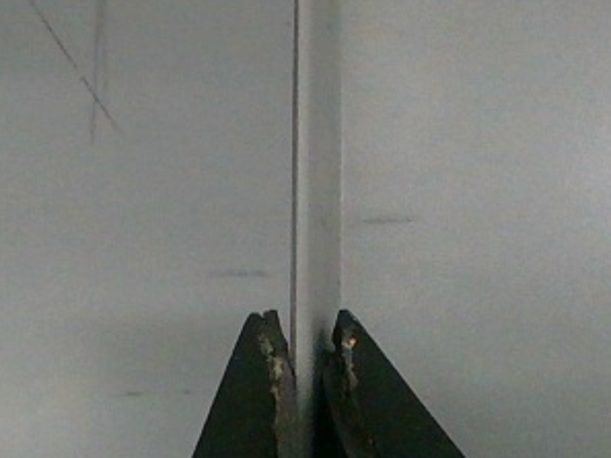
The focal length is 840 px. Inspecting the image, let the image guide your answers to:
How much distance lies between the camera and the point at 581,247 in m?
0.120

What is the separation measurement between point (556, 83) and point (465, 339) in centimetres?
4.0

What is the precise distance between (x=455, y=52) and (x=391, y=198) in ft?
0.082

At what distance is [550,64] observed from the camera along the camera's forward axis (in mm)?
125

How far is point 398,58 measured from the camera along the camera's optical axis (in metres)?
0.123

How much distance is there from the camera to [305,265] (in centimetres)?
9.6

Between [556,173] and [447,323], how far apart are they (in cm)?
2.7

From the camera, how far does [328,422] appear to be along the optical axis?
9.1 cm

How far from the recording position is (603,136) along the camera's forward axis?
0.405ft

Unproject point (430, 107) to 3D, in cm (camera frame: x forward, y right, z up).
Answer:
(12.2, 1.8, 1.8)

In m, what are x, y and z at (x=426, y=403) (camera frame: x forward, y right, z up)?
(0.114, 0.016, -0.023)

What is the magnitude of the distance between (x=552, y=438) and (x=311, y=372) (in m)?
0.037

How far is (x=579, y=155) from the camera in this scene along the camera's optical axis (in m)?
0.122

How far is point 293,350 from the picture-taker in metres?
0.097

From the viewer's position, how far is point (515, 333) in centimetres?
11.6

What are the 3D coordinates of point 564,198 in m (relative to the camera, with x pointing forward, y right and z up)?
(0.121, 0.036, 0.005)

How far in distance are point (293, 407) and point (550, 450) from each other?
0.146ft
